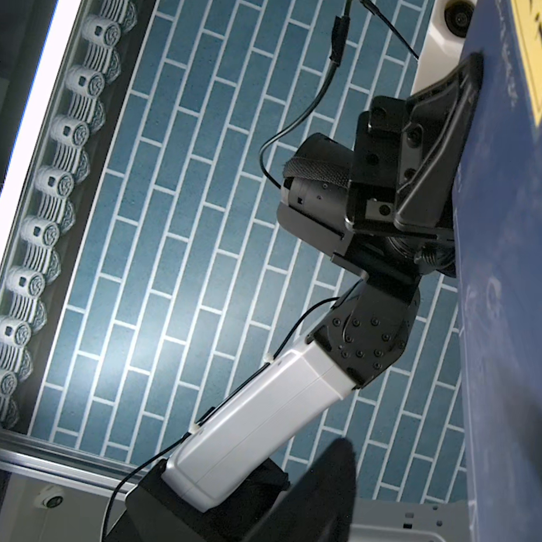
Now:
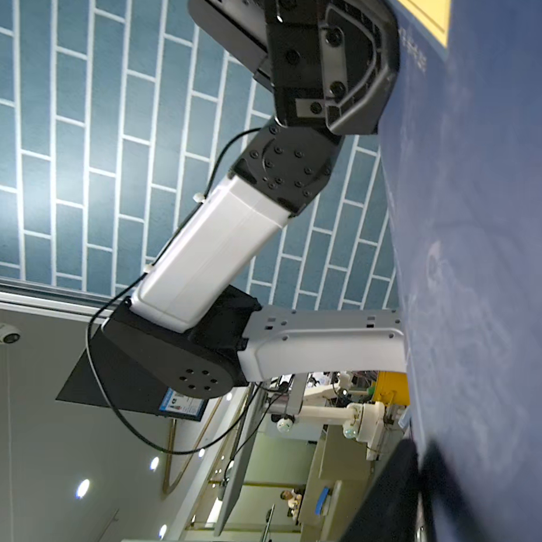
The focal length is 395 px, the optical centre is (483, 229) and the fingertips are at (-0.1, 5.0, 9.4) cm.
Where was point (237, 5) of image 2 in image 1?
[315, 199]
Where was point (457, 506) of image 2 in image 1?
out of view
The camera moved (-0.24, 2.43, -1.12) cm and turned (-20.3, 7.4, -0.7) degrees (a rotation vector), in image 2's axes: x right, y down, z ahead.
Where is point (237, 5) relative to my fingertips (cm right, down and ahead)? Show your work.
Match in image 1: (315, 199)
Lens distortion: small, but non-square pixels can throw off triangulation
Depth ≈ 22.5 cm
Right of the camera ≈ -14.1 cm
Down from the camera ≈ -12.0 cm
From the fingertips = (right, down, depth) - fingertips = (-14.1, -12.0, 22.5) - (-0.1, 5.0, 9.4) = (-14.0, -17.0, 13.1) cm
If I closed now, would that point be between the fingertips? no
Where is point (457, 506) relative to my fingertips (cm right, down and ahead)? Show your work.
Match in image 1: out of view, so can't triangulate
Depth ≈ 7.7 cm
Right of the camera ≈ -0.5 cm
Down from the camera ≈ 5.0 cm
From the fingertips = (right, down, depth) - fingertips = (-0.5, 5.0, 7.7) - (-0.1, 5.0, 9.4) = (-0.4, 0.0, -1.7) cm
If I closed now, would that point be between the fingertips? yes
